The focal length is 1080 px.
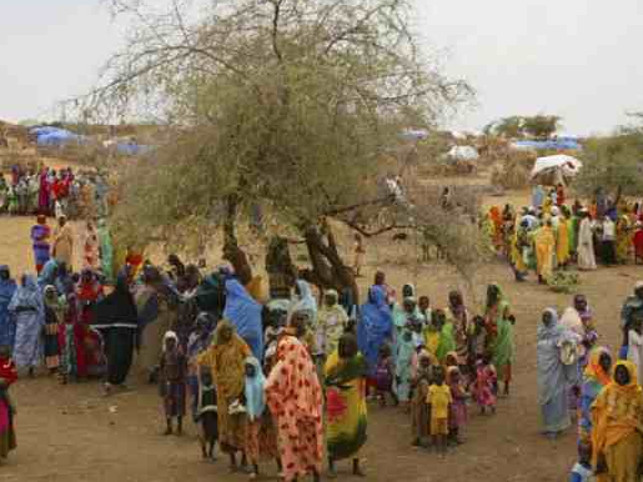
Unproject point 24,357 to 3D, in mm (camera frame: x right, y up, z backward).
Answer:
(-3723, -1462, -13639)

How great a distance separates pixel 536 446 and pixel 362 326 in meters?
2.62

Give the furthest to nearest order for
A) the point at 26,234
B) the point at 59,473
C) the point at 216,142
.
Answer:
the point at 26,234
the point at 216,142
the point at 59,473

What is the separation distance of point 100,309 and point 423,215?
433 centimetres

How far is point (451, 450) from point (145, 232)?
4993 mm

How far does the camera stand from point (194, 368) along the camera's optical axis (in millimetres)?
10694

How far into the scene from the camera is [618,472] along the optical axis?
7775 millimetres

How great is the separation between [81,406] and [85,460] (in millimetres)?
2300

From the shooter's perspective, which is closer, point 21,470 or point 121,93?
point 21,470

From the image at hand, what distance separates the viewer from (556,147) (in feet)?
192

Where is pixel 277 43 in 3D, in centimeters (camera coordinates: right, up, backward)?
(-55, 248, -1355)

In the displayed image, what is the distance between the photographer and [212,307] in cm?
1279

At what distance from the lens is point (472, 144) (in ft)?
195

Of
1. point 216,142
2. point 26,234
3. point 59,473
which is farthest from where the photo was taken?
point 26,234

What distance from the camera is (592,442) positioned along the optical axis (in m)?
8.06

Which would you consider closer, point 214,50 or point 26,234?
point 214,50

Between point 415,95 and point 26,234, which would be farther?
point 26,234

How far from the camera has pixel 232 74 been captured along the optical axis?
1324 cm

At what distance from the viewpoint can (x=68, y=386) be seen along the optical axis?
13.4 metres

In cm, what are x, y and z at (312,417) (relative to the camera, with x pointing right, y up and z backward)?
(-7, -146, -898)

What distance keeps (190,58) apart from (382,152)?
2707 mm

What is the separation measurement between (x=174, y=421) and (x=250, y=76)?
4173 millimetres

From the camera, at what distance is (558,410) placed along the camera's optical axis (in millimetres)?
11015
